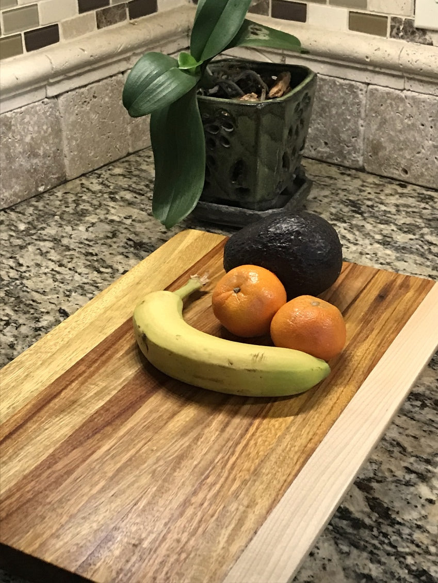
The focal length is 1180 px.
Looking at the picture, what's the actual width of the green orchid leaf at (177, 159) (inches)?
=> 2.3
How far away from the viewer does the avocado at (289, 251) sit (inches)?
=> 42.1
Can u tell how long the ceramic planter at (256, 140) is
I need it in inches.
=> 7.0
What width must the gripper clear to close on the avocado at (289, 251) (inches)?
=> 3.2
